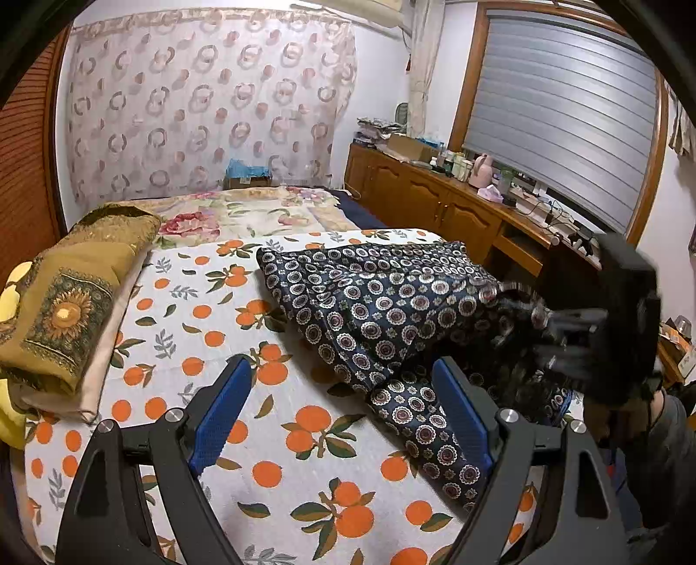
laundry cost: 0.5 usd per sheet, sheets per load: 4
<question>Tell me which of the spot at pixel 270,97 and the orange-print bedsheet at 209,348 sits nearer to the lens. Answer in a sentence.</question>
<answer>Depth-wise, of the spot at pixel 270,97 and the orange-print bedsheet at 209,348, the nearer is the orange-print bedsheet at 209,348.</answer>
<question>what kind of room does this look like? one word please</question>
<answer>bedroom</answer>
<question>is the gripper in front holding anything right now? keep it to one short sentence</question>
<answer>no, its jaws are open with nothing gripped between them.</answer>
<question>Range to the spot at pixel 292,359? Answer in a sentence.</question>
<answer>From the viewpoint of this photo, the spot at pixel 292,359 is 236 mm away.</answer>
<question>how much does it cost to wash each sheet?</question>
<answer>0.5 usd per sheet</answer>
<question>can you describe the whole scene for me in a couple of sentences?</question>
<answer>it's a bedroom with patterned sheets spread over the bed, and a dark cloth with round motifs lying bunched up on top. a long wooden cabinet with lots of clutter runs along the right under a window with closed blinds, and a patterned curtain hangs at the back. a gripper's open jaws are at the front, with another dark device on the right near someone's arm.</answer>
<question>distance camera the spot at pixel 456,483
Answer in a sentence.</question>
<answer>The scene depth at the spot at pixel 456,483 is 147 mm.</answer>
